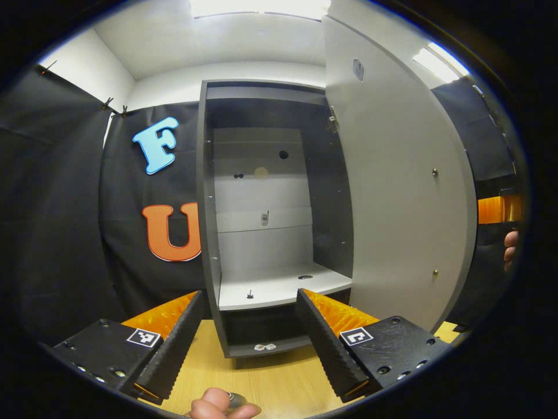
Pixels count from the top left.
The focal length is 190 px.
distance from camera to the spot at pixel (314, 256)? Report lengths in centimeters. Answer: 67.4 cm from the camera.
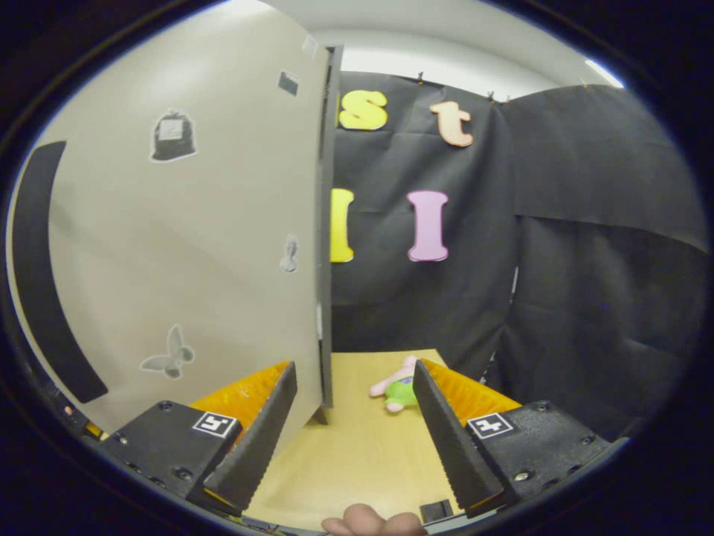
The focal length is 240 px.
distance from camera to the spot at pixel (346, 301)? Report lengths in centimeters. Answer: 84.7 cm from the camera.
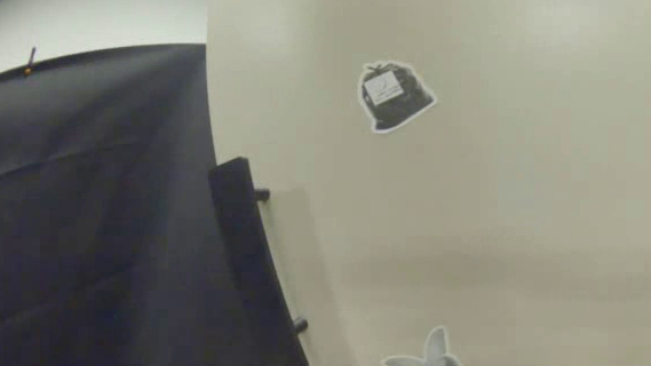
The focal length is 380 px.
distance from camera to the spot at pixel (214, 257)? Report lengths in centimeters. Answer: 92.6 cm from the camera.
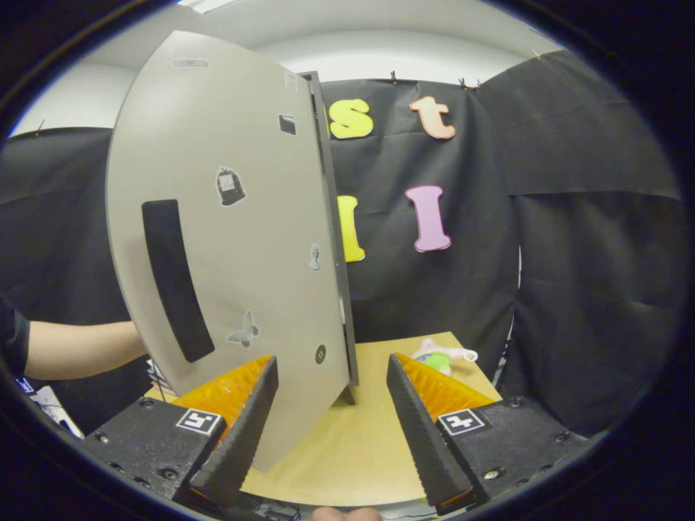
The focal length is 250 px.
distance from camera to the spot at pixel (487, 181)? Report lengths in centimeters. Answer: 83.0 cm from the camera.
